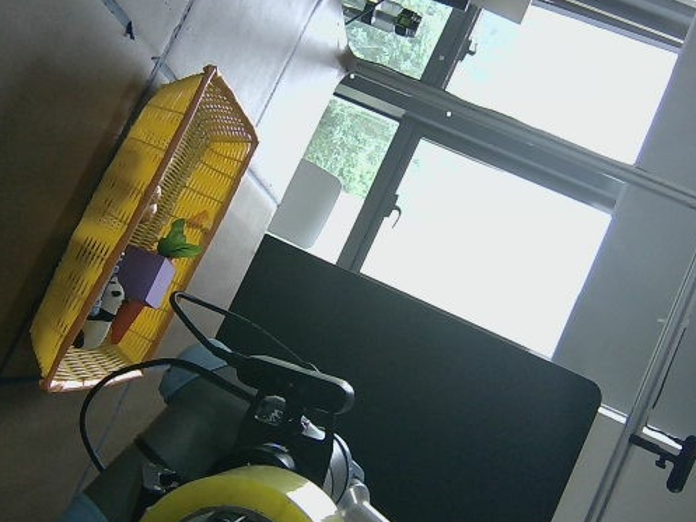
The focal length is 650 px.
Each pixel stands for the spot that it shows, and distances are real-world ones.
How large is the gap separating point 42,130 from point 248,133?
0.387 metres

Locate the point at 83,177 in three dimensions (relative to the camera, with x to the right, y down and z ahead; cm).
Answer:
(-28.5, -9.0, 69.3)

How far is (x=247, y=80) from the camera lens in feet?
3.356

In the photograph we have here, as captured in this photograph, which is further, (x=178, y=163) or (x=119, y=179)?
(x=178, y=163)

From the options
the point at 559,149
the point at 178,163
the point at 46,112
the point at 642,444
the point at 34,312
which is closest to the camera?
the point at 46,112

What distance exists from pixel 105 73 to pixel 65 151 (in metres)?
0.089

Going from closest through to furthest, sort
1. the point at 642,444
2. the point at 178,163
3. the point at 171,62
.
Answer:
the point at 171,62
the point at 178,163
the point at 642,444

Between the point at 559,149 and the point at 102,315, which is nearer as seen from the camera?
the point at 102,315

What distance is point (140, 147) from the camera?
2.369 feet

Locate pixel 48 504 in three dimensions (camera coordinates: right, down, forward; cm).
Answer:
(-46.2, 37.6, 99.8)

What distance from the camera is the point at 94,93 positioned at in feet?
2.115

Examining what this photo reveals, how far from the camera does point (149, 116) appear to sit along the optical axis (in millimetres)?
730

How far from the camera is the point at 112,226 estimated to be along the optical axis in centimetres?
70.4

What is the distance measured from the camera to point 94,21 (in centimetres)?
59.7

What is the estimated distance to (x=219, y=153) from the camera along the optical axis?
968mm

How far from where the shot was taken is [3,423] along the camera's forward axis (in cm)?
75.5

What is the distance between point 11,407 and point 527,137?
1217mm

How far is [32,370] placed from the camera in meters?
0.769

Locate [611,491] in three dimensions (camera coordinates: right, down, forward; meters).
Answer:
(0.553, 0.486, 1.392)

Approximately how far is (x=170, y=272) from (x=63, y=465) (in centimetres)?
37.8

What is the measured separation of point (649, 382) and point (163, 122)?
1172mm

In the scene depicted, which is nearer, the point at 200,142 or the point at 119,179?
the point at 119,179

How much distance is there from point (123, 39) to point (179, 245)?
320mm
